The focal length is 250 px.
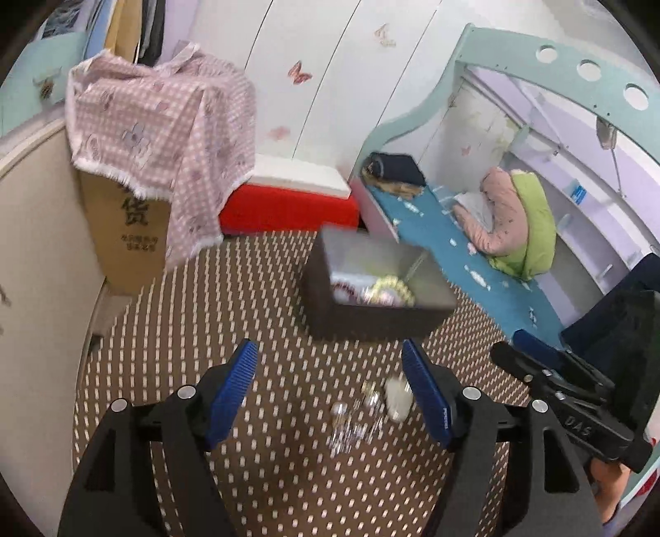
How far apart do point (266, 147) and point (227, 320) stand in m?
1.32

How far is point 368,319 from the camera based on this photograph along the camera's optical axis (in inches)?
8.84

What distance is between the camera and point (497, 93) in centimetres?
111.0

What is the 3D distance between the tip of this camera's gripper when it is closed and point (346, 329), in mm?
102

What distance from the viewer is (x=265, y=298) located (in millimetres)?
256

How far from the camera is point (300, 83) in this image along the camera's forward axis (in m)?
1.04

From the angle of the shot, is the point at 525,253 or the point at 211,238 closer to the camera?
the point at 211,238

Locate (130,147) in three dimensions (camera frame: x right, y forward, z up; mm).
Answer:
(-524, 448, 339)

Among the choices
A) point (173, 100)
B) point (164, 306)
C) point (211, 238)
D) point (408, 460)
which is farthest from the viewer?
point (211, 238)

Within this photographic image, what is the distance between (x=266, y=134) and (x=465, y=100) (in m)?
1.29

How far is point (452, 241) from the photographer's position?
123.5 centimetres

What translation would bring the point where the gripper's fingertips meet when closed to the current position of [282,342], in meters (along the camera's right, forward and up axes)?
(-0.045, 0.098, -0.026)

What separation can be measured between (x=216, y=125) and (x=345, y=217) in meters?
0.86

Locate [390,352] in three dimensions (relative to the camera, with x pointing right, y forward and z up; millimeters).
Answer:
(64, 261, -80)

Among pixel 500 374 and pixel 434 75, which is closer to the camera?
pixel 500 374

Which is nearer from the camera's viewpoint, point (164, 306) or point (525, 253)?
point (164, 306)

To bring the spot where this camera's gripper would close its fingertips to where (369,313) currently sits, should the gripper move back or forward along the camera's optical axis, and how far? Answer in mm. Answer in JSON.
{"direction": "forward", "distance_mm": 86}

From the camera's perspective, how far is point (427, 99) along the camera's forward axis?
118.2cm

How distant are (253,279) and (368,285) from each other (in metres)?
0.14

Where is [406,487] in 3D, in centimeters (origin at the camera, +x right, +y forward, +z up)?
(6.5, 16.0, -18.3)

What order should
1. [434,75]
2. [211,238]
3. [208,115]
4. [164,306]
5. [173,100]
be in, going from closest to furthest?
1. [164,306]
2. [173,100]
3. [208,115]
4. [211,238]
5. [434,75]

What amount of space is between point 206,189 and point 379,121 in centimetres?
114.3

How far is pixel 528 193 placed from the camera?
3.626ft

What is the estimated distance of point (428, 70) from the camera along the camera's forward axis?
1044 mm

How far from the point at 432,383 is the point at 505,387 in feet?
1.01

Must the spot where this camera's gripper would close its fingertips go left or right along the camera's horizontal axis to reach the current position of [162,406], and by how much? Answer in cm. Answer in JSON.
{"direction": "left", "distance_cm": 5.2}

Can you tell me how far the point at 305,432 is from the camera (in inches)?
6.96
